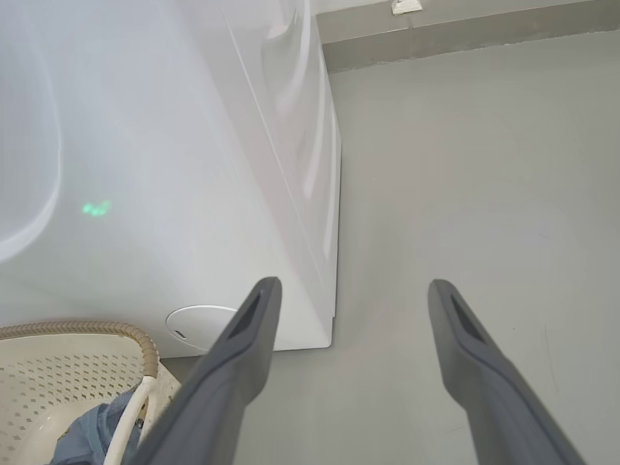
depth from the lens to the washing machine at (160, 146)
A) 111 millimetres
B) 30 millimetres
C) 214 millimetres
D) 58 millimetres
C)
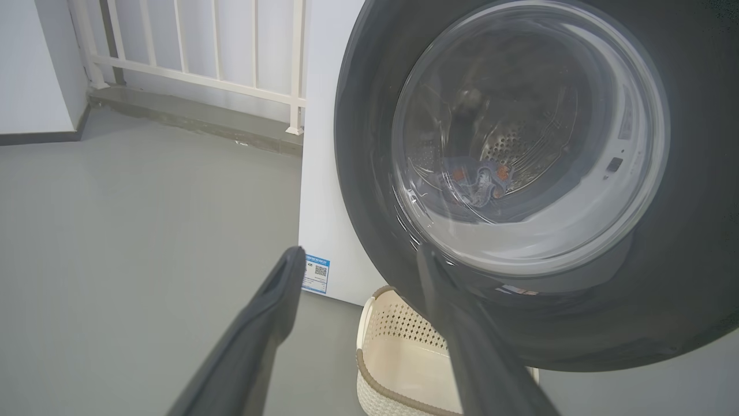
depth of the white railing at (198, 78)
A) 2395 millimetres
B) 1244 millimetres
B)
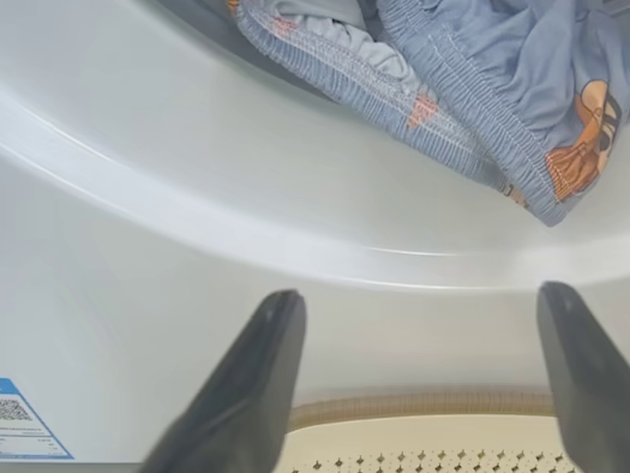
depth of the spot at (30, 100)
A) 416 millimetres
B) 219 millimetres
B)
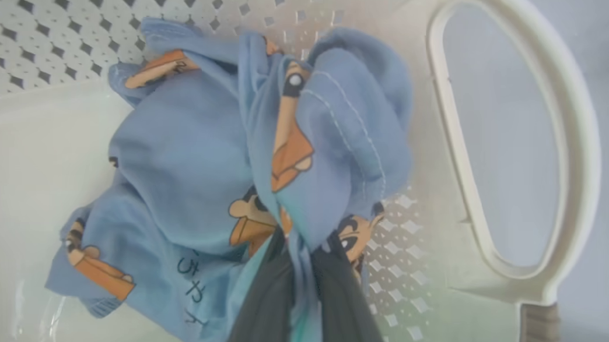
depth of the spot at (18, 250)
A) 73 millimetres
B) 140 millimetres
B)
